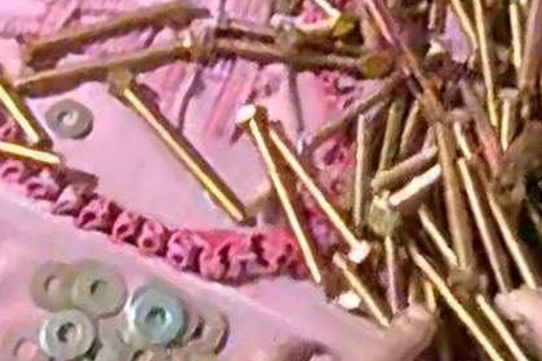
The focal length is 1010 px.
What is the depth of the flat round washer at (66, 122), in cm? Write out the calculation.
Opposite edges: (44, 117), (94, 117)
Actual span ≈ 2.8 cm
Apparent span = 94 - 44 = 50 px
Depth = focal length * actual span / apparent span = 1010 * 2.8 / 50 = 56.6 cm
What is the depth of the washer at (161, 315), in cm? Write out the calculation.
Opposite edges: (156, 282), (156, 347)
Actual span ≈ 3.2 cm
Apparent span = 347 - 282 = 65 px
Depth = focal length * actual span / apparent span = 1010 * 3.2 / 65 = 49.7 cm
